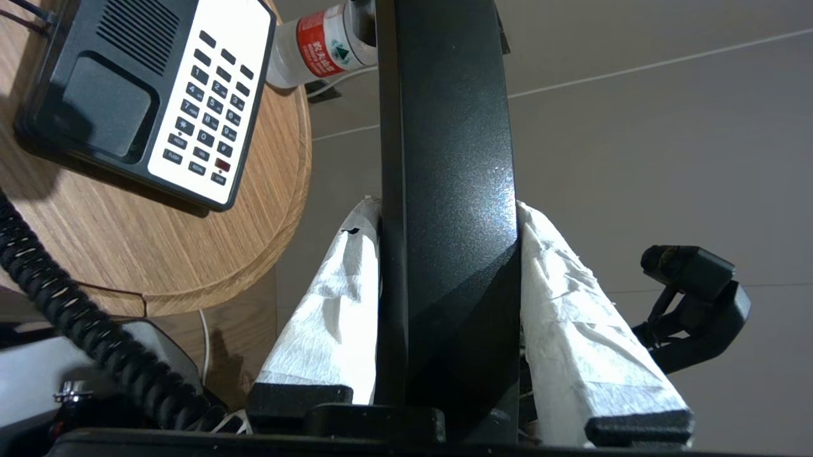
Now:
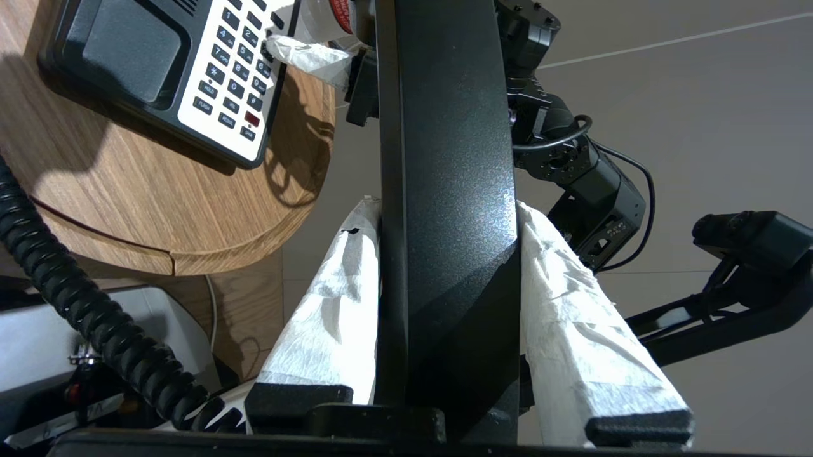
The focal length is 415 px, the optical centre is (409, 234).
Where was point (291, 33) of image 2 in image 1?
[261, 82]
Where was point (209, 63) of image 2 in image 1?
[179, 117]
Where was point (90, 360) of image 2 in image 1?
[75, 398]
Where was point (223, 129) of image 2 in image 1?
[193, 177]
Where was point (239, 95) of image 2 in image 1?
[209, 144]
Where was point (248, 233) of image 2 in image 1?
[222, 272]
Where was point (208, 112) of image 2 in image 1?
[178, 161]
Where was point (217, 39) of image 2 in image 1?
[186, 95]
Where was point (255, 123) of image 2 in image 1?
[226, 168]
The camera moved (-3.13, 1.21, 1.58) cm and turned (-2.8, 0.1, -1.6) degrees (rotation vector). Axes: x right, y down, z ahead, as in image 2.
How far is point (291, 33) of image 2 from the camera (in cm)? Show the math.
Same point in image 1: (261, 82)
Lens distortion: small
Without the rotation = (261, 82) rotated by (2.8, -0.1, 1.6) degrees = (262, 54)
Parallax in x = 262 - 291 = -29 px
Pixels from centre = 262 - 409 = -147 px
Depth = (focal length × move right - pixels from centre × move ahead) / parallax = (415 × (-3.13) - (-147) × 1.58) / (-29) = (-1298.95 - (-232.26)) / (-29) = -1066.69 / (-29) = 36.8 cm
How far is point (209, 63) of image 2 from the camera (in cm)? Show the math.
Same point in image 1: (179, 117)
Lens distortion: small
Without the rotation = (179, 117) rotated by (2.8, -0.1, 1.6) degrees = (178, 88)
Parallax in x = 178 - 209 = -31 px
Pixels from centre = 178 - 409 = -231 px
Depth = (focal length × move right - pixels from centre × move ahead) / parallax = (415 × (-3.13) - (-231) × 1.58) / (-31) = (-1298.95 - (-364.98)) / (-31) = -933.97 / (-31) = 30.1 cm
